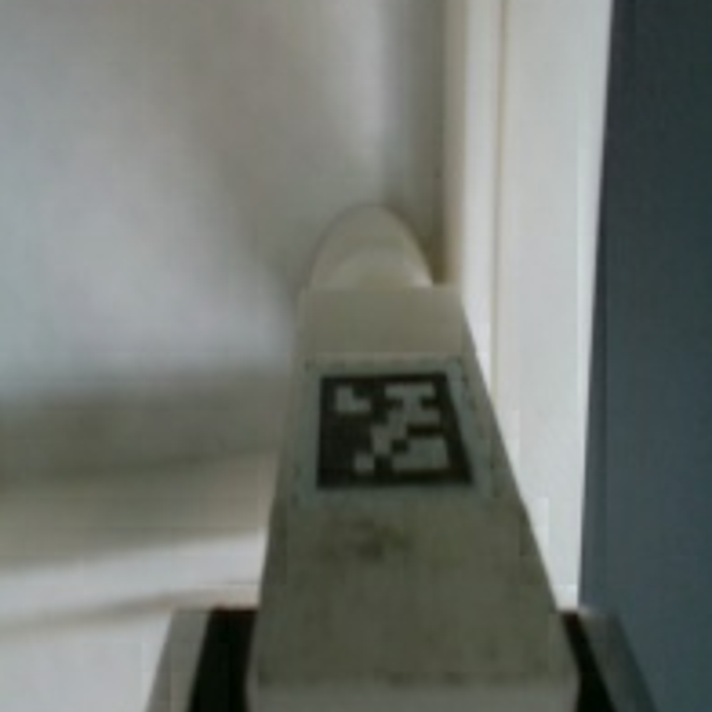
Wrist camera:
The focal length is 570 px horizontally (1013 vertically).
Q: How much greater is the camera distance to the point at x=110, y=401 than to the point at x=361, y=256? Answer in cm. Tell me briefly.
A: About 2.8 cm further away.
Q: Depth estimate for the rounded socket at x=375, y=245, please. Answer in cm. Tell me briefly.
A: 12.7 cm, roughly.
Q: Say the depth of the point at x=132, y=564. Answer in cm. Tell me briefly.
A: 13.2 cm, roughly.
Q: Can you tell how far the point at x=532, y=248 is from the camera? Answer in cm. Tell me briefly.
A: That's 12.1 cm.
